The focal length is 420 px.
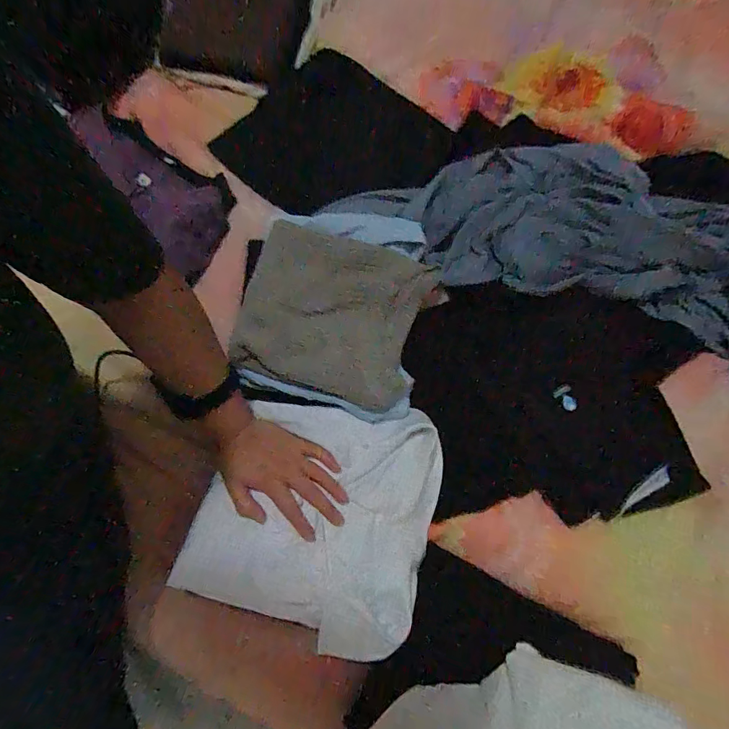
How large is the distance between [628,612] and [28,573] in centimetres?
64.9

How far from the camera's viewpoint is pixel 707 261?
582 mm

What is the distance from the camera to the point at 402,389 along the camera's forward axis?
0.53 m

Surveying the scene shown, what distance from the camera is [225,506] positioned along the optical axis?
471mm

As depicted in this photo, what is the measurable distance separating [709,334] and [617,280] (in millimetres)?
149

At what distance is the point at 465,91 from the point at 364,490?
60.2cm

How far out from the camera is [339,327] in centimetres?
51.4

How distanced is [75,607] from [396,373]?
1.372ft

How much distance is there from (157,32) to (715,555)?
1.05 m

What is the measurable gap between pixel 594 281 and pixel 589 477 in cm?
25.7

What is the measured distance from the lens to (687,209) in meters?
0.59

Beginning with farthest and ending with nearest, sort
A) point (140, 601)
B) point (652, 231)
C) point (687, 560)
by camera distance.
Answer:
1. point (652, 231)
2. point (687, 560)
3. point (140, 601)

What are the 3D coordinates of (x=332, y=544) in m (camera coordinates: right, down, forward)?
(-0.037, 0.205, 0.462)

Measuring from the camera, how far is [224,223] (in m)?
0.59

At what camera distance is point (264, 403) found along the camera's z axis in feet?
1.70

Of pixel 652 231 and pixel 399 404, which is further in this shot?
pixel 652 231

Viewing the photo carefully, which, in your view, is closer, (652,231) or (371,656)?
(371,656)

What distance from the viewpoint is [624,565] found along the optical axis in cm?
50.7

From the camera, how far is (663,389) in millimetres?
562

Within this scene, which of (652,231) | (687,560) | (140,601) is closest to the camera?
(140,601)

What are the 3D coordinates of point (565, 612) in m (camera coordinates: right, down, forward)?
(0.234, 0.291, 0.488)

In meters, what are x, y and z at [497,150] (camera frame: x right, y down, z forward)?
(0.180, -0.292, 0.593)

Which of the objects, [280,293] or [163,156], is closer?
[280,293]
